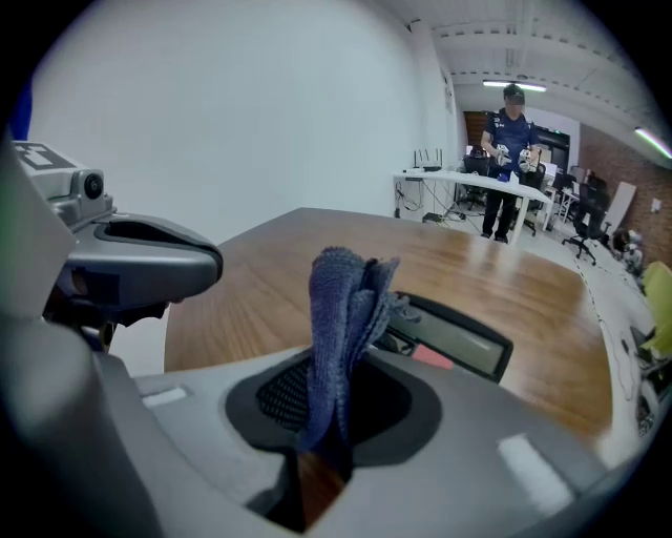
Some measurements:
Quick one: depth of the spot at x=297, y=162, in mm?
687 millimeters
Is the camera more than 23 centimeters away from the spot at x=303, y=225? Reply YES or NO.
YES
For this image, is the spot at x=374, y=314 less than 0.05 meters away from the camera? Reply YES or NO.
NO
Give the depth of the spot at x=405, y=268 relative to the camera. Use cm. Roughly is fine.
27 centimeters
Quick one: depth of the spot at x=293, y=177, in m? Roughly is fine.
0.70 meters
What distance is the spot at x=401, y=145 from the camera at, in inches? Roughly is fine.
47 inches
